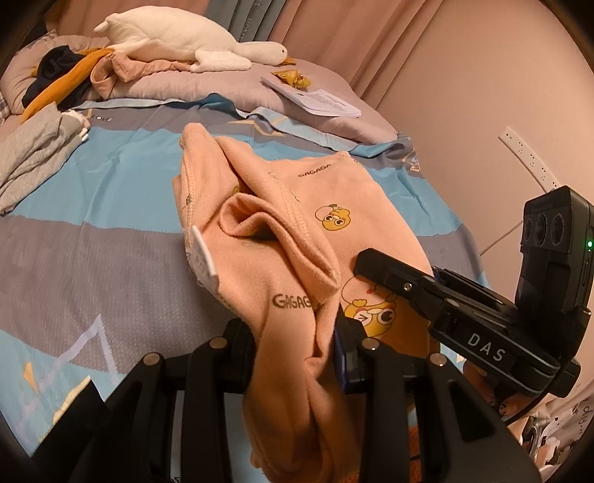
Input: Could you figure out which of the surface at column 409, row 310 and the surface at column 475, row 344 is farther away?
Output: The surface at column 409, row 310 is the more distant one.
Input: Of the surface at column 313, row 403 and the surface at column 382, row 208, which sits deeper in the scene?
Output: The surface at column 382, row 208 lies farther out.
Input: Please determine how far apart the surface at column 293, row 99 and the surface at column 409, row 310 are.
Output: It's about 56.7 cm.
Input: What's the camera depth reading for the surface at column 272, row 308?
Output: About 8.1 cm from the camera.
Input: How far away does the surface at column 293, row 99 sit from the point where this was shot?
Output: Its depth is about 50.5 cm.
